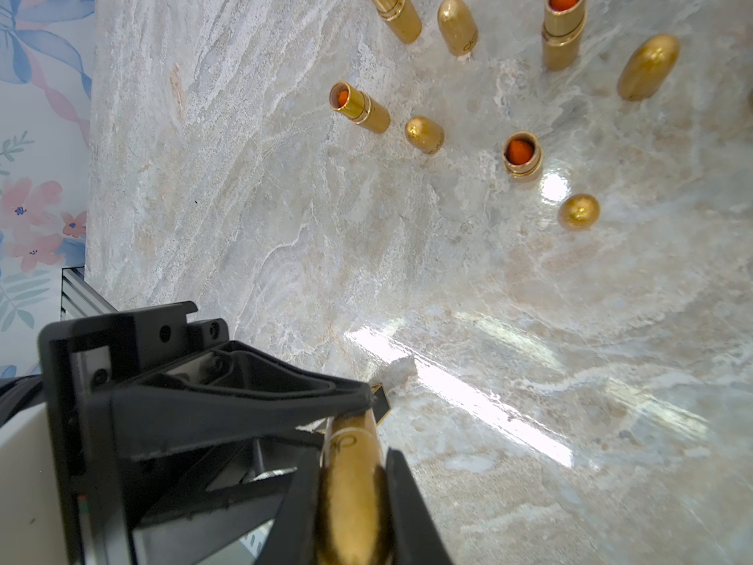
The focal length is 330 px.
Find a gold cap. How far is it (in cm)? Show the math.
Pixel: (648, 67)
Opposite edges: (632, 56), (665, 78)
Span in the image = √((665 - 632)² + (78 - 56)²) = 40 px
Actual span ≈ 2.0 cm
Distance from the camera = focal length · actual span / span in the image = 330 · 2.0 / 40 = 16.5 cm
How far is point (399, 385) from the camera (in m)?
0.275
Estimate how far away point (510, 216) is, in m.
0.221
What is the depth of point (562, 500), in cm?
22.4
